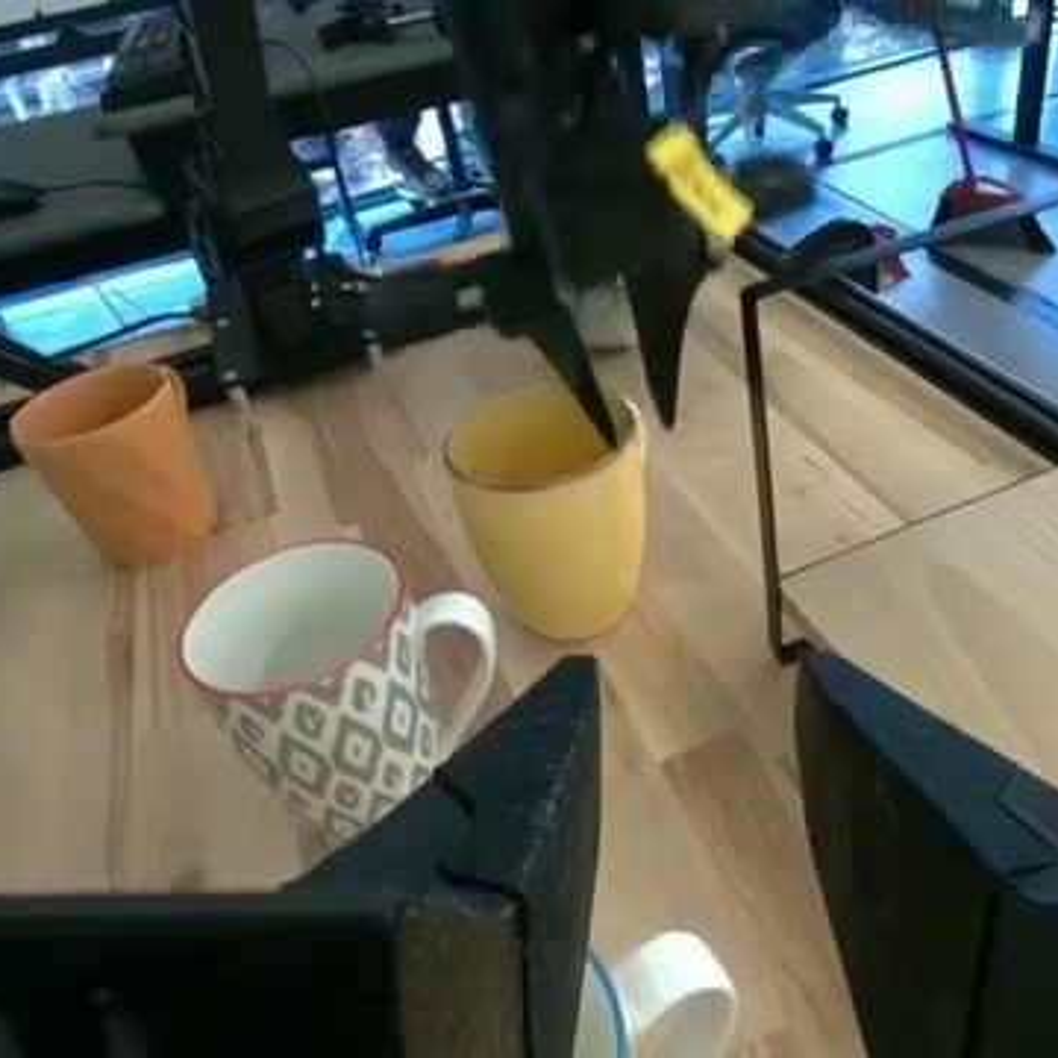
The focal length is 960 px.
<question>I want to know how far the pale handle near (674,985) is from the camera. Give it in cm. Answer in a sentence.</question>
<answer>The pale handle near (674,985) is at a depth of 23.2 centimetres.</answer>
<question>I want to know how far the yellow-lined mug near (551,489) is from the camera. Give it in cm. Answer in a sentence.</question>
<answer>The yellow-lined mug near (551,489) is at a depth of 39.7 centimetres.</answer>
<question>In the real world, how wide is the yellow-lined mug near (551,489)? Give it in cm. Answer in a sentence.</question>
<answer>The yellow-lined mug near (551,489) has a width of 8.2 centimetres.</answer>
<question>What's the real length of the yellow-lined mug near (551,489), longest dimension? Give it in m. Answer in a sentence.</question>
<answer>Measured end to end, the yellow-lined mug near (551,489) is approximately 0.119 metres.</answer>
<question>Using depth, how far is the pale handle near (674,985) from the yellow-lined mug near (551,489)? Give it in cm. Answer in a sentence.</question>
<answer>The yellow-lined mug near (551,489) lies at a distance from the pale handle near (674,985) of about 21.3 centimetres.</answer>
